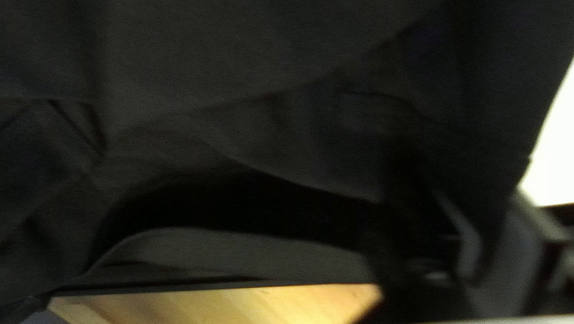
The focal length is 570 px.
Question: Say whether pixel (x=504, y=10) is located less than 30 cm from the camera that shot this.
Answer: yes

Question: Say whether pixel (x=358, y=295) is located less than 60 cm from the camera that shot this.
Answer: yes

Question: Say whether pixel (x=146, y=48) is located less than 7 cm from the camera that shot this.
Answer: no

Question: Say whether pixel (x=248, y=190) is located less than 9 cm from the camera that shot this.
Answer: no

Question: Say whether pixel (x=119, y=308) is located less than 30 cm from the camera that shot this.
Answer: no

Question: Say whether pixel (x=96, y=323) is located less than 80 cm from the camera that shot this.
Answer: yes

